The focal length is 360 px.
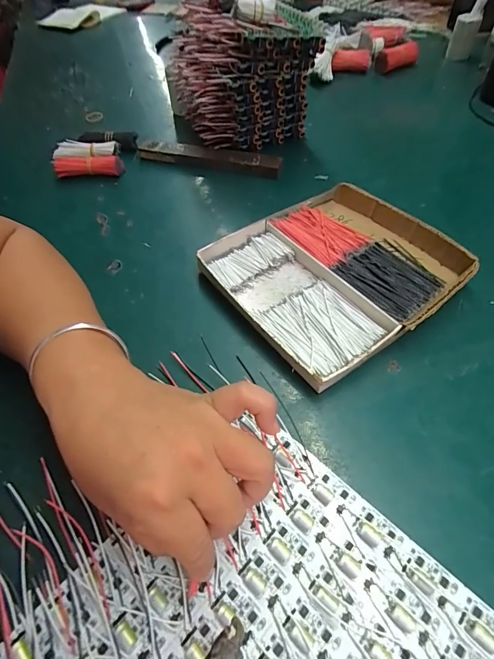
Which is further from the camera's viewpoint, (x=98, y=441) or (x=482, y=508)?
(x=482, y=508)

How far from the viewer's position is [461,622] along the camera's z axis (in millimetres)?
201

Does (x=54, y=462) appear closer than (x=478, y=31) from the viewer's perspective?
Yes

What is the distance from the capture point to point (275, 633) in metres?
0.201

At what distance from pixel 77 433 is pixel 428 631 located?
21.9 centimetres

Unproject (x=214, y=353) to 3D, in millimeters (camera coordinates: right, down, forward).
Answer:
(-29, 21, 318)

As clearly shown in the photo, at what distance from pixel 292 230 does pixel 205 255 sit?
100 mm

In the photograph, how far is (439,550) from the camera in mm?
222

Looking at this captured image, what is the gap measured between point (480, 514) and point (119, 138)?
0.604 metres

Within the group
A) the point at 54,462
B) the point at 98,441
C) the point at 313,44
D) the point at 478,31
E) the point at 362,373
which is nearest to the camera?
the point at 98,441

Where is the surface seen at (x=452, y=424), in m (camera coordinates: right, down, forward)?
(0.153, 0.071, 0.267)

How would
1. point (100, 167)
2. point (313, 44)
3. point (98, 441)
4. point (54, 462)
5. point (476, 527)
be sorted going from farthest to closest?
point (100, 167) > point (313, 44) > point (54, 462) > point (476, 527) > point (98, 441)

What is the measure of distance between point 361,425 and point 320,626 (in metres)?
0.127

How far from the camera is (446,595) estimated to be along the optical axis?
208mm

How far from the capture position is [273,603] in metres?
0.209

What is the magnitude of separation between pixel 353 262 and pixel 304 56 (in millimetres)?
296

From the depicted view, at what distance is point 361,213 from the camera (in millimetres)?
417

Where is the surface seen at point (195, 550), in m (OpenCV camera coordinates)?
(-0.026, 0.109, 0.178)

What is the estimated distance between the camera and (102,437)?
0.588 feet

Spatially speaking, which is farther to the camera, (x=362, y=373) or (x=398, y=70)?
(x=398, y=70)

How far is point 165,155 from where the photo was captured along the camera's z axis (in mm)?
513

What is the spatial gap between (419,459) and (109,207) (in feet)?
1.420

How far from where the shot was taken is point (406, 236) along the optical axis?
0.383 metres
